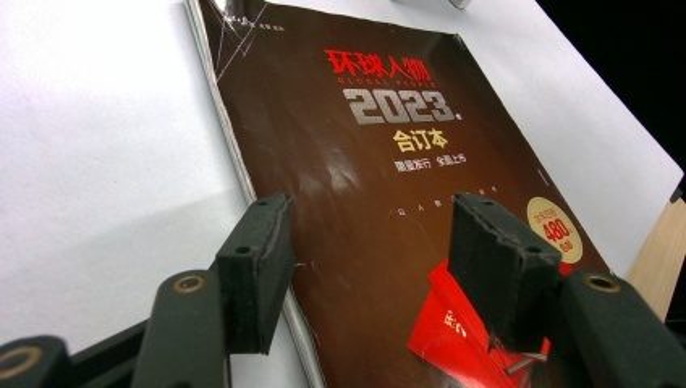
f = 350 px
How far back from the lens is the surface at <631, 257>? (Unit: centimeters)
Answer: 25cm
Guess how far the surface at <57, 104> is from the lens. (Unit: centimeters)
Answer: 12cm
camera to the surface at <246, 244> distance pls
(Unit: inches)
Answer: 3in
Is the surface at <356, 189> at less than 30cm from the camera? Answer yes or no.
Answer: Yes
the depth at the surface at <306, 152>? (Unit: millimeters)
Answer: 155mm
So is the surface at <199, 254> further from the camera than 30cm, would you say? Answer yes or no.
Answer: No
